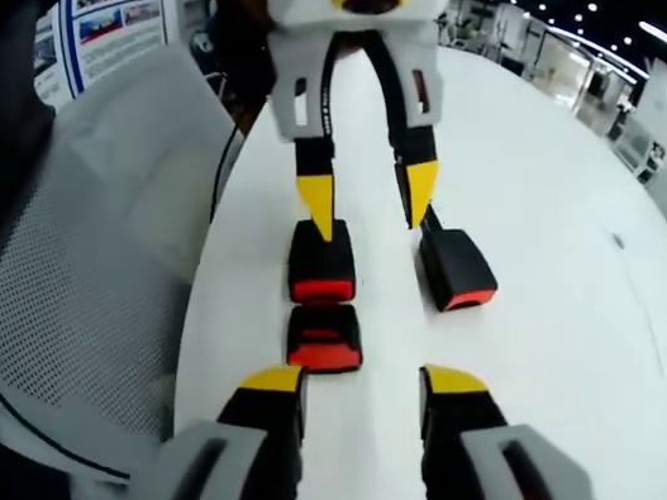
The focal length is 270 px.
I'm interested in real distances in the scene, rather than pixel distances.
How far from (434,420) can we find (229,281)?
0.650 feet

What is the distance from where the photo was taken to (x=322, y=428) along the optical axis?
0.15 metres

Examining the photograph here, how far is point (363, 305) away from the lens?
209 millimetres

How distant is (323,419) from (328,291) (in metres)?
0.09

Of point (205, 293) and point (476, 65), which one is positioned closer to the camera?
point (205, 293)

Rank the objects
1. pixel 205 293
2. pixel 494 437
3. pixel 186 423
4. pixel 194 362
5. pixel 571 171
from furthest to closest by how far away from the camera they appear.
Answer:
pixel 571 171 → pixel 205 293 → pixel 194 362 → pixel 186 423 → pixel 494 437

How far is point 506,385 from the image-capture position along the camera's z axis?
161mm

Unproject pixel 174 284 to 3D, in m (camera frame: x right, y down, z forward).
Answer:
(-0.155, 0.033, 0.225)

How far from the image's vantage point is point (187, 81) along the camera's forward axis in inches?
9.86

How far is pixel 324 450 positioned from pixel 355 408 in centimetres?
3.7

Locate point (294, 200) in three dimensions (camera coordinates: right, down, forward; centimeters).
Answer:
(-4.2, -5.3, 28.2)

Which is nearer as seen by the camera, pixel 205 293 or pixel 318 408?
pixel 318 408

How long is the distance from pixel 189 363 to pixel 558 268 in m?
0.39

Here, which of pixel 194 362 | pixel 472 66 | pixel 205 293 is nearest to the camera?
pixel 194 362

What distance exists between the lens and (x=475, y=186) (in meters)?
0.31

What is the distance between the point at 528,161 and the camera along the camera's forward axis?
36.9cm

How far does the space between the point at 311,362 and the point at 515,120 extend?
2.280 feet

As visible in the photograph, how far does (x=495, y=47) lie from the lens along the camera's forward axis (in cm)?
357.5

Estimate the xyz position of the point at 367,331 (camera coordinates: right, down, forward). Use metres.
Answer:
(0.026, 0.062, 0.196)

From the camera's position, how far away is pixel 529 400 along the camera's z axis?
150 mm

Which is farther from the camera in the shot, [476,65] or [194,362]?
[476,65]

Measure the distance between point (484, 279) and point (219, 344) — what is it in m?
0.21

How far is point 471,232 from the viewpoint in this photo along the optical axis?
0.26 metres
